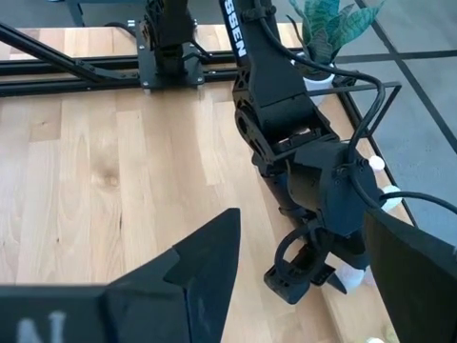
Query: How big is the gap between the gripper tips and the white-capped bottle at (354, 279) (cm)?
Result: 31.1cm
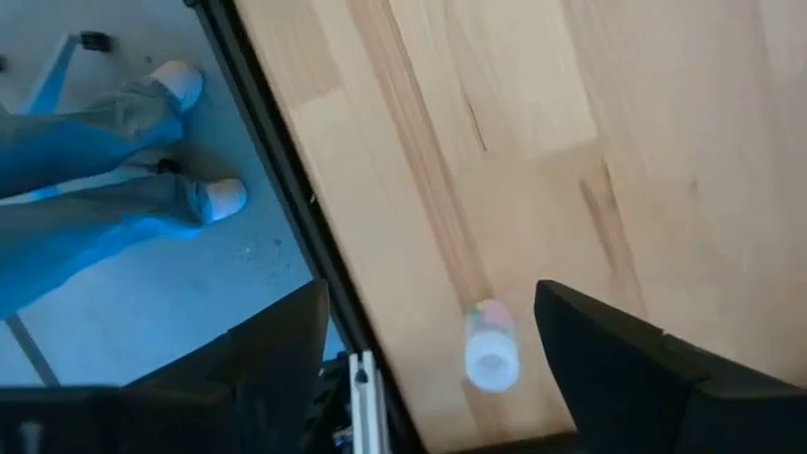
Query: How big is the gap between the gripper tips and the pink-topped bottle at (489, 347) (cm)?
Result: 15.1cm
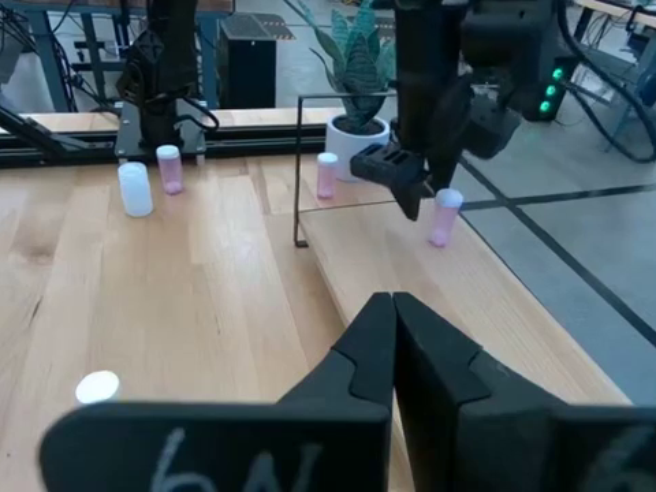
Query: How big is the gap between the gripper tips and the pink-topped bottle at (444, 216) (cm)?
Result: 38.6cm
